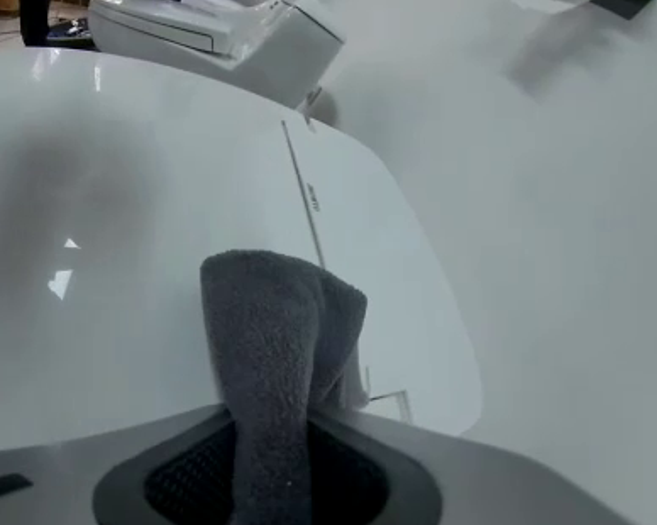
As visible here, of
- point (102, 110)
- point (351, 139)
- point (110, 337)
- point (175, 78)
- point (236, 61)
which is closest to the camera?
point (110, 337)

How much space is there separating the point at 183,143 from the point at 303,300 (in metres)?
0.158

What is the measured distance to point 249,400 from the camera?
0.269 ft

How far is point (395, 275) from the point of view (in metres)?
0.233

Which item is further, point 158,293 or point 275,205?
point 275,205

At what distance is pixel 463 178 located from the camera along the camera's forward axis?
441mm

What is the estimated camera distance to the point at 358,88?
30.18 inches

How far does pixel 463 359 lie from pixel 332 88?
1006 mm

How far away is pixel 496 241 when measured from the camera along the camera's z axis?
37.3 cm

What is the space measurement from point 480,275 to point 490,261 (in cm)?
2.5

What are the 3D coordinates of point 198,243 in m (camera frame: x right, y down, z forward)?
(-0.072, -0.012, 0.131)

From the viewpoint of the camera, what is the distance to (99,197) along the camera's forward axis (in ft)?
0.344

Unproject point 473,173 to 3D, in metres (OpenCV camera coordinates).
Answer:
(0.254, -0.153, 0.427)

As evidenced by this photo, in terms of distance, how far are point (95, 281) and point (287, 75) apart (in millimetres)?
745

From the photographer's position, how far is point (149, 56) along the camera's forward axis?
0.483 m

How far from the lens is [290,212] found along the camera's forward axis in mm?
193

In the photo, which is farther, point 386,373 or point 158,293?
point 386,373

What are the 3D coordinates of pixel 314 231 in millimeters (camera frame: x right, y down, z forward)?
(-11, -24, 197)

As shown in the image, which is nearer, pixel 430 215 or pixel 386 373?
pixel 386 373

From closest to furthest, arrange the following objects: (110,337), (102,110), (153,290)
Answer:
(110,337)
(153,290)
(102,110)

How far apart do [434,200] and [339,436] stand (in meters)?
0.480

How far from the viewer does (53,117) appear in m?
0.103

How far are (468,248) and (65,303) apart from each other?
1.567 ft
